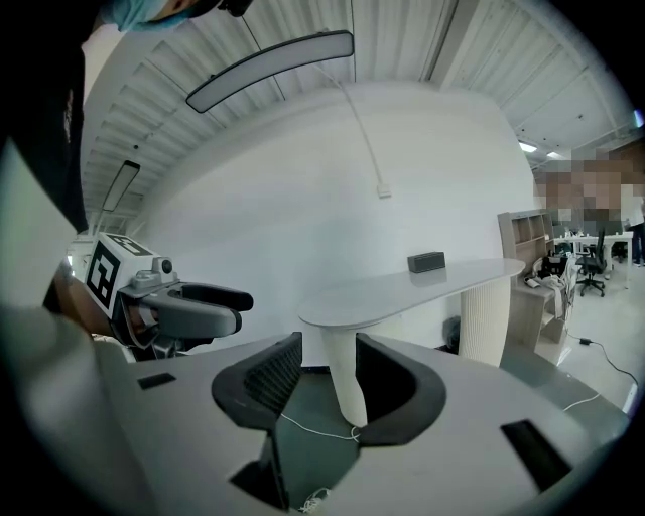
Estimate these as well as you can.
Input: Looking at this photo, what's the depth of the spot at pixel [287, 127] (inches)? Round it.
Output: 44
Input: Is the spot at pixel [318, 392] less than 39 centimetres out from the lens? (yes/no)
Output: no
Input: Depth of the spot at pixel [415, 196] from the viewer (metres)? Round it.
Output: 0.97
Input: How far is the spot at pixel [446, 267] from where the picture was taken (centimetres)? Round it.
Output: 81
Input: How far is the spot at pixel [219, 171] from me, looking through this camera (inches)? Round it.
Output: 48
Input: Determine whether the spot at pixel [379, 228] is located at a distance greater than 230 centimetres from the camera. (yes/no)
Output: no
